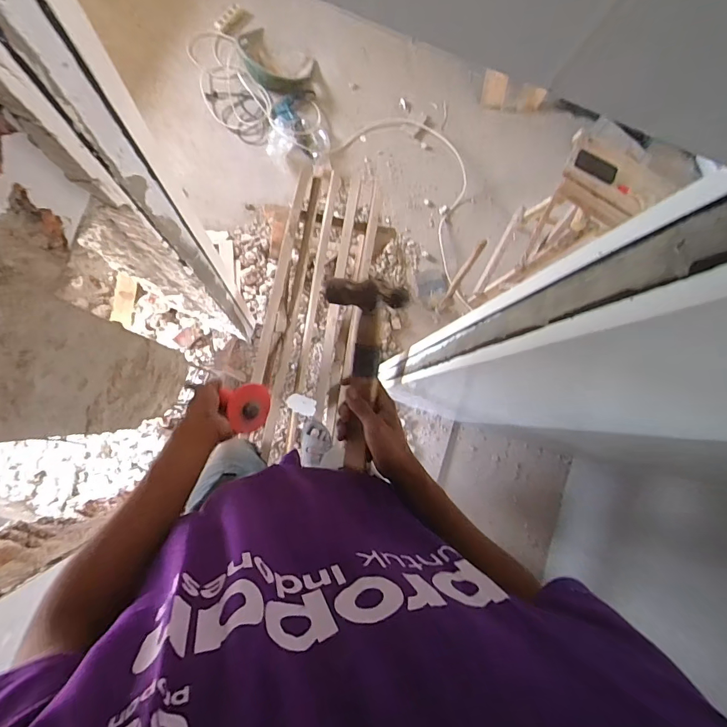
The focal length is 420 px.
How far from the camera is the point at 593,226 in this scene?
156.4 centimetres

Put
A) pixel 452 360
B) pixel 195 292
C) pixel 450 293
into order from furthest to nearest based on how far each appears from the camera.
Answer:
pixel 450 293 → pixel 195 292 → pixel 452 360

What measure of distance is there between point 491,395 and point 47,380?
5.557ft

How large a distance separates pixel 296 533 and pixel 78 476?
2.12 metres

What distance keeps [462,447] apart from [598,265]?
6.781ft

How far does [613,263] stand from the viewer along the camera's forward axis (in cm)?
54.6

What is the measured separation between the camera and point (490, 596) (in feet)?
1.07

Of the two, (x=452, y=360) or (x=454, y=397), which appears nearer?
(x=452, y=360)

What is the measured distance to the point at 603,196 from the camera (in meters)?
1.63

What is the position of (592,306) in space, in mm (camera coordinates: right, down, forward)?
(311, -78, 570)

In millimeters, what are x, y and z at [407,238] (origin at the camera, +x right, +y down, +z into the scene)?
(260, -745, 2505)

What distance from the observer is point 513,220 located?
249.5 cm

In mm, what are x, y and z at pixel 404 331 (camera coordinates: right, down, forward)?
(234, -183, 2409)

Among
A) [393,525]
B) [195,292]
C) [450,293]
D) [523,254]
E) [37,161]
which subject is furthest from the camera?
[450,293]

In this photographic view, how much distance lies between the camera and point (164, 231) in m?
0.86

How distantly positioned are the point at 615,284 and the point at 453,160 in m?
2.30

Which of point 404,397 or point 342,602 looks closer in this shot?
point 342,602

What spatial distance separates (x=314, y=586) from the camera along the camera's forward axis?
339 millimetres

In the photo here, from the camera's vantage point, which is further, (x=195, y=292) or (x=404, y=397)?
(x=404, y=397)

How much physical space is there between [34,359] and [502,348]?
0.83m

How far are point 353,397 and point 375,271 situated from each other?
6.529 feet

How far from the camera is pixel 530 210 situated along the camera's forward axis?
7.626 feet

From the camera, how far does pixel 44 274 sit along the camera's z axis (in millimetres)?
644
